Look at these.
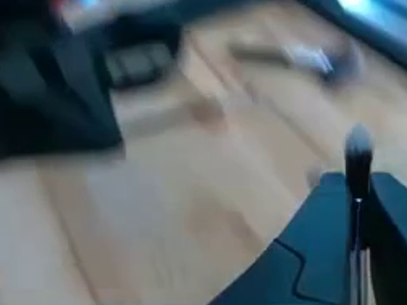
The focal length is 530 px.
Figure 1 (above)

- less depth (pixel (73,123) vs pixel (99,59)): pixel (73,123)
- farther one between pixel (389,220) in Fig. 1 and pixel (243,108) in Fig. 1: pixel (243,108) in Fig. 1
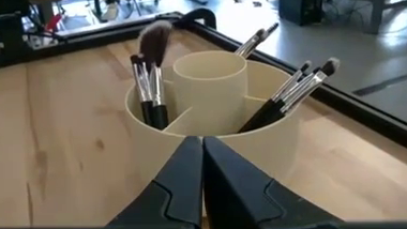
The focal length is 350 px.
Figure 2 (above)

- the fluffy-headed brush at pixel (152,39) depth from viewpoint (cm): 32.3
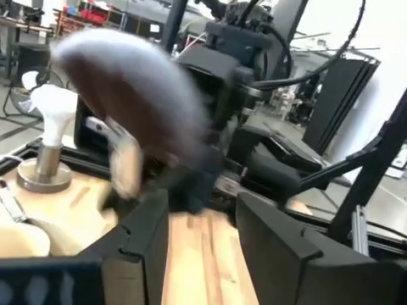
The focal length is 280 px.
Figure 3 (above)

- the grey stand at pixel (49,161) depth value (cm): 48.2
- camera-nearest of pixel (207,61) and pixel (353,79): pixel (207,61)
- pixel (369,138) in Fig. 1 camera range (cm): 45.3
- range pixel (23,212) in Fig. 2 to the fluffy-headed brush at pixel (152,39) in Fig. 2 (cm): 20.0
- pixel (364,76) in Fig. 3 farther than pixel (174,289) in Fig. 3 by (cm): 321.1
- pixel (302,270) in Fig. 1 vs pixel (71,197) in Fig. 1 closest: pixel (302,270) in Fig. 1
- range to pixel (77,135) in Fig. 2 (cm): 42.2
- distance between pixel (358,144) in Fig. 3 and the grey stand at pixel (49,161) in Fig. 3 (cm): 404.5
